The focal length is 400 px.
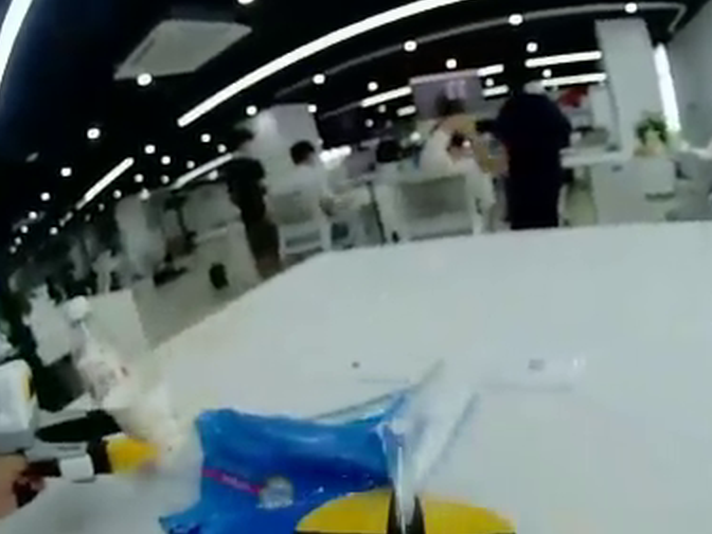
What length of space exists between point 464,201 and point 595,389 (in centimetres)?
216.7

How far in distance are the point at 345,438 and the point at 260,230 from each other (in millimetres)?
3566

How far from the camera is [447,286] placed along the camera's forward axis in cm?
61.5

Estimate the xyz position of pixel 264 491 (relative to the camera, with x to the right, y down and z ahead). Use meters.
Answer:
(-0.037, 0.083, 0.132)

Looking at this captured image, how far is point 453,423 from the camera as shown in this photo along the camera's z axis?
294mm

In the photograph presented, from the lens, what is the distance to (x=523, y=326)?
41.9 cm

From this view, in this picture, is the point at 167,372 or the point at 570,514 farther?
the point at 167,372

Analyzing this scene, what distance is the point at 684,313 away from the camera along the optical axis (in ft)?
1.09

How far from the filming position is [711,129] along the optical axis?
306.7 centimetres

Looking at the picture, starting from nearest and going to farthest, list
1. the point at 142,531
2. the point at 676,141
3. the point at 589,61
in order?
the point at 142,531
the point at 676,141
the point at 589,61

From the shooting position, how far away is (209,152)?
5153mm

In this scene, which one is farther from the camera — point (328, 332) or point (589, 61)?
point (589, 61)

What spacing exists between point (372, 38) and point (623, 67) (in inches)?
126.60

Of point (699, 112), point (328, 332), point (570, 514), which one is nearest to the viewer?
point (570, 514)

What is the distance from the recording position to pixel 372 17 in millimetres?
3555

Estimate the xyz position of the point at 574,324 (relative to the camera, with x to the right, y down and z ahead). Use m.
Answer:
(0.237, 0.058, 0.388)

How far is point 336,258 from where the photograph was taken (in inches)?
42.95

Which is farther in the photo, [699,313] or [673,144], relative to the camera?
[673,144]

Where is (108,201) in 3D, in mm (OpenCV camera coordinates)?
(-3361, -979, 4680)

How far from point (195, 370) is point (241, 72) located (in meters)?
4.67

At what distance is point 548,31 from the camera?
4.50m

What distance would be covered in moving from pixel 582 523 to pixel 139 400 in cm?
36.2

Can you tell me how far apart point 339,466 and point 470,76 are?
131.39 inches
